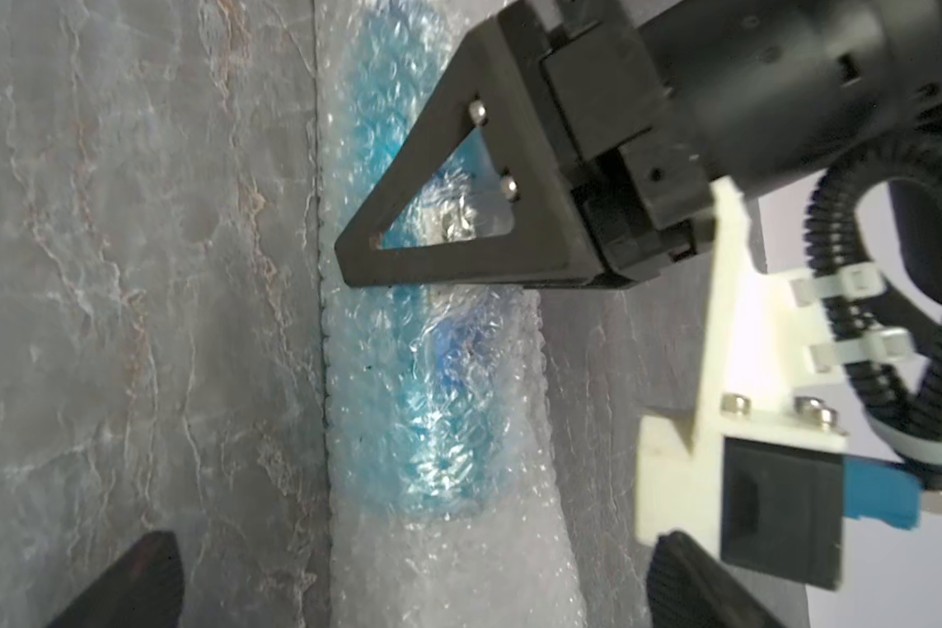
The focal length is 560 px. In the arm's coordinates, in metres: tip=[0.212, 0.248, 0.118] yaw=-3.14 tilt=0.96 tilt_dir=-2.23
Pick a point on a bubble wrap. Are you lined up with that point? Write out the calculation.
Bubble wrap: at (457, 593)
Where the gripper would land if lowered vertically: (186, 494)
Gap right in the image ≈ 0.069 m
Gap up in the image ≈ -0.027 m
Image right, in the arm's axes = (cos(yaw), sin(yaw)) = (cos(-3.14), sin(-3.14)) = (-1.000, -0.002)
Image up, in the arm's axes = (-sin(yaw), cos(yaw)) = (0.002, -1.000)
Move = gap right × image right + gap up × image up = 0.069 × (-1.000, -0.002) + (-0.027) × (0.002, -1.000) = (-0.069, 0.027) m
New position = tip + move = (0.212, 0.248) + (-0.069, 0.027) = (0.143, 0.275) m
Distance to move = √((-0.069)² + 0.027²) = 0.074 m
Lined up (within 0.02 m)? 0.074 ≥ 0.02, so no
